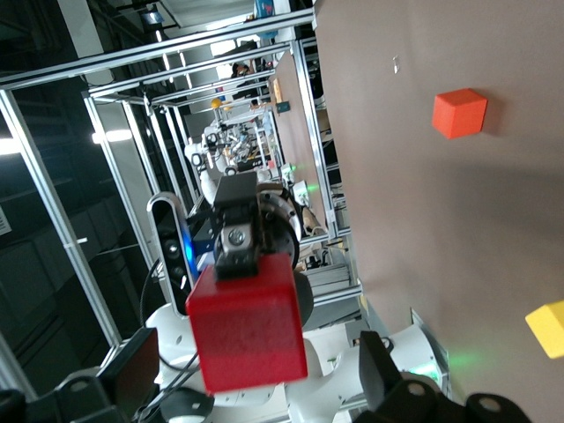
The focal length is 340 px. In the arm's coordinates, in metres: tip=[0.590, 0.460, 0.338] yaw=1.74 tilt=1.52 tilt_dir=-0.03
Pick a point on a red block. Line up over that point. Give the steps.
Red block: pixel (248, 331)
Where the gripper would land: right of the picture
Gap right in the picture ≈ -0.008 m
Gap up in the picture ≈ 0.018 m
Picture right, in the arm's axes = (cos(yaw), sin(yaw)) = (cos(1.74), sin(1.74)) = (-0.168, 0.986)
Picture up, in the arm's axes = (-sin(yaw), cos(yaw)) = (-0.986, -0.168)
Move = gap right × picture right + gap up × picture up = -0.008 × (-0.168, 0.986) + 0.018 × (-0.986, -0.168) = (-0.016, -0.011) m
Goal = tip + move = (0.590, 0.460) + (-0.016, -0.011) = (0.574, 0.449) m
Length of the move = √((-0.016)² + (-0.011)²) = 0.019 m
Lined up to begin with (within 0.02 m)? 0.019 < 0.02, so yes
